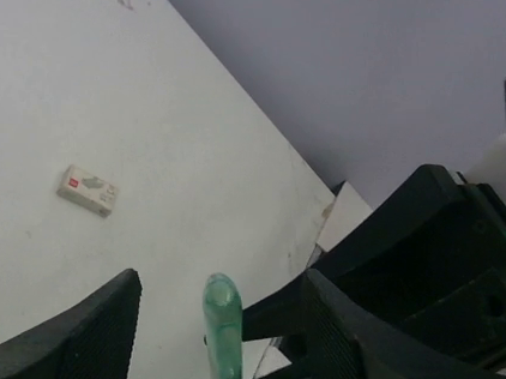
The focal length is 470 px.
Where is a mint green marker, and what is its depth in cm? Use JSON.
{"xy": [224, 376], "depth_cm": 19.0}
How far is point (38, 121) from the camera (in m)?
0.476
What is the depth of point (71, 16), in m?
0.575
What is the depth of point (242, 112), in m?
0.738
